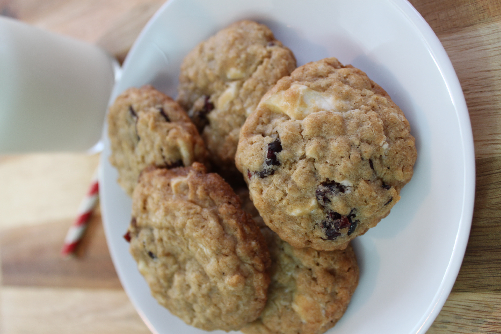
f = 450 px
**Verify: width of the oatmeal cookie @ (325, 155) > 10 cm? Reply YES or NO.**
NO

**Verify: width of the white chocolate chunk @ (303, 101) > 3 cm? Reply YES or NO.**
NO

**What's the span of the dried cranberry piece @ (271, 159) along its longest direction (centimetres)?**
1.5 cm

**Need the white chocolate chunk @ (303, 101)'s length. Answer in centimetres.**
3.1 cm

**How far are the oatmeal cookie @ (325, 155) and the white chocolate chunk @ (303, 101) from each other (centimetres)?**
2.2 cm

